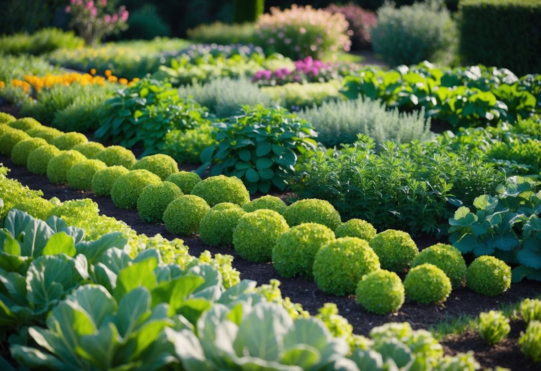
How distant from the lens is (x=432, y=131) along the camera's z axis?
8.35 meters

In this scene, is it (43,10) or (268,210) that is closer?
(268,210)

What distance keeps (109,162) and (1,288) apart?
3.75m

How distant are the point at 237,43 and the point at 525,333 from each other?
16.7 m

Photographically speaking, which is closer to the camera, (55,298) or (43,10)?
(55,298)

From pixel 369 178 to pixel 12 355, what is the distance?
3.47 metres

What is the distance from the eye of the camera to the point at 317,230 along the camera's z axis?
423 cm

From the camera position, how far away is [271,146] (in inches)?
240

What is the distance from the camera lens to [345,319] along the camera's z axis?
2.98 m

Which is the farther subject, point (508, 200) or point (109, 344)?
point (508, 200)

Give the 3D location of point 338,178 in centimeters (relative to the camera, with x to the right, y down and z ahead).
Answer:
(64, -7, 532)

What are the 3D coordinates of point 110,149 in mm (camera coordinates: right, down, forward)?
(-1991, -452, 6965)

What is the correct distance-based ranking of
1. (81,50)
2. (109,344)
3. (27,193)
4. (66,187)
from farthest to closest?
(81,50), (66,187), (27,193), (109,344)

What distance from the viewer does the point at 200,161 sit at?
24.3 feet

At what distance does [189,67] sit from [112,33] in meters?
16.1

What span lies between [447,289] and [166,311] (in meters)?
2.02

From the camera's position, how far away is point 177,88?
1191cm

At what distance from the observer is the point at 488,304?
3.95 meters

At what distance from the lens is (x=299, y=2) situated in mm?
28406

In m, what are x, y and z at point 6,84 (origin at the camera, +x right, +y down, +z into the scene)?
(-5.15, -1.96, 10.92)

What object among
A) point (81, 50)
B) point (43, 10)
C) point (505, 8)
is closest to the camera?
point (505, 8)

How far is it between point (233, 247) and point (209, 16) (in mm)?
27323

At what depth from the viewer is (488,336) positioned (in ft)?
10.7
